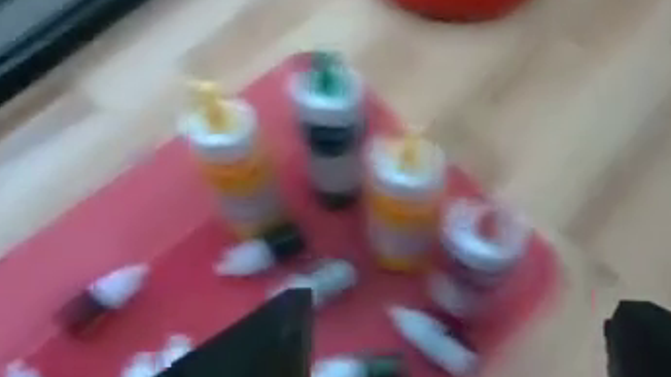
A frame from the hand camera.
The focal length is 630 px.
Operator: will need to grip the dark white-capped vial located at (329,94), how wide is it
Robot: 0.031 metres
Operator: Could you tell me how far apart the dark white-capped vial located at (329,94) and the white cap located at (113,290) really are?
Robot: 0.155 metres
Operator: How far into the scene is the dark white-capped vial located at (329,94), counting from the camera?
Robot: 0.286 metres
